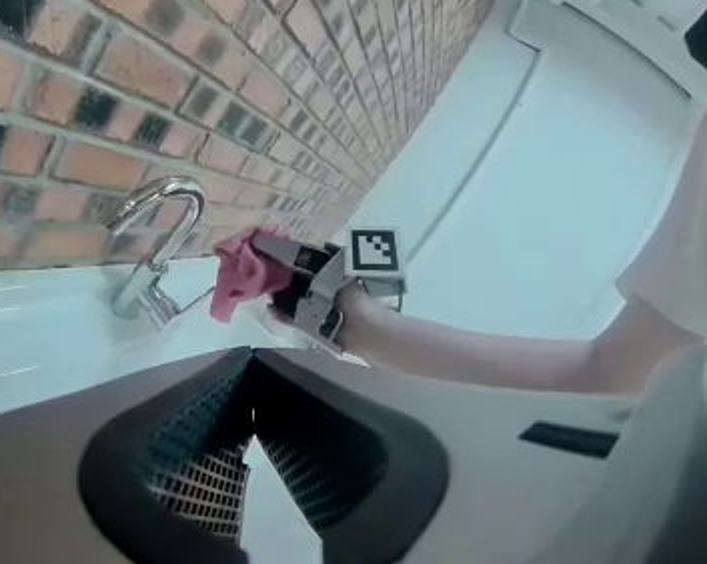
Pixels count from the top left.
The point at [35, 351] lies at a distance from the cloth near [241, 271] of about 28.0 centimeters.
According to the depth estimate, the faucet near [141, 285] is 36.5 centimeters from the camera.
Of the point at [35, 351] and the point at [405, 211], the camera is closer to the point at [35, 351].
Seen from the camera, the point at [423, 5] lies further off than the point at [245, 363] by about 49.0 centimeters.
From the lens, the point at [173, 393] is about 7.4 centimeters away.
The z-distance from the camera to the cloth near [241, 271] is 36.8 centimeters.
